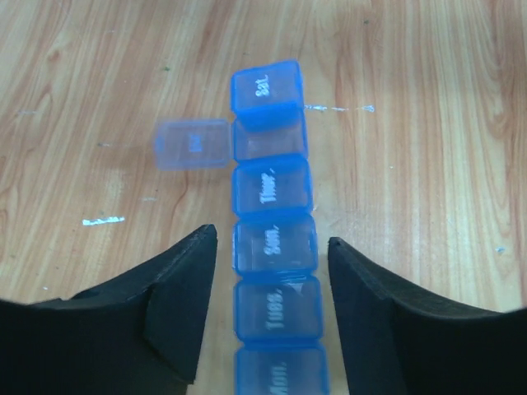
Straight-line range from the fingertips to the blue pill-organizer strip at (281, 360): 0.051 metres.
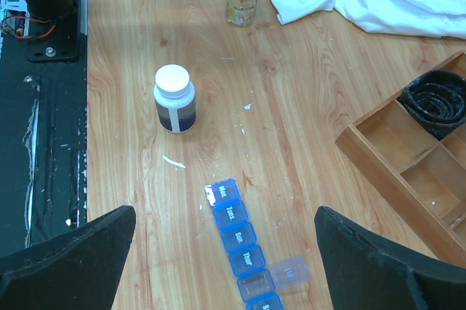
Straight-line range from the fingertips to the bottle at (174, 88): 0.237 metres.
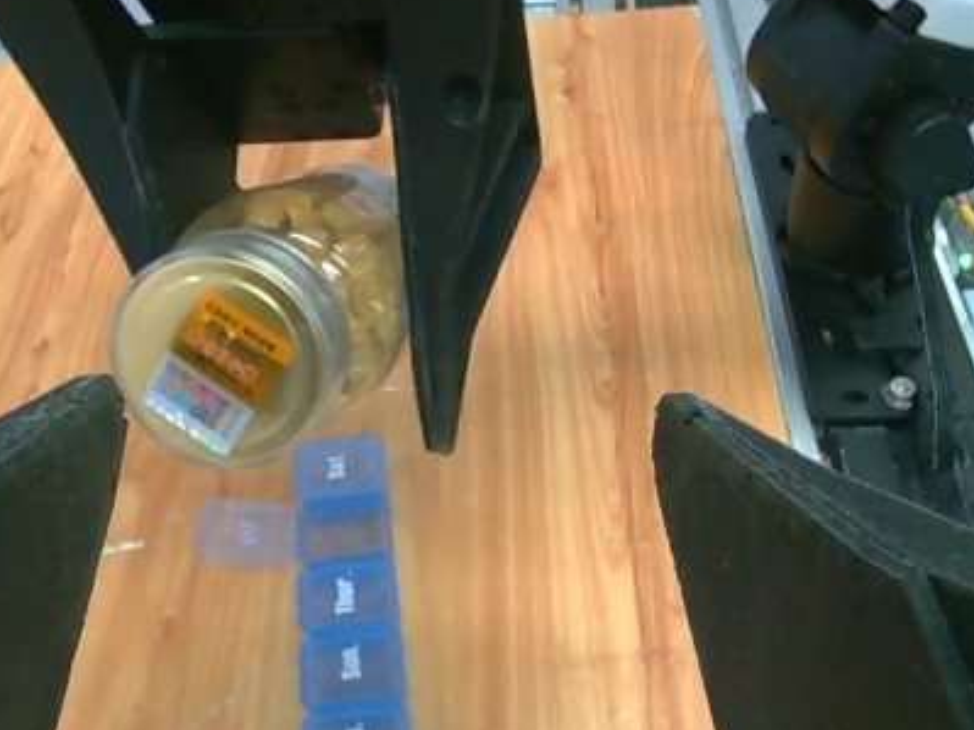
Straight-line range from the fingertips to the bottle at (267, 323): 0.022 metres.
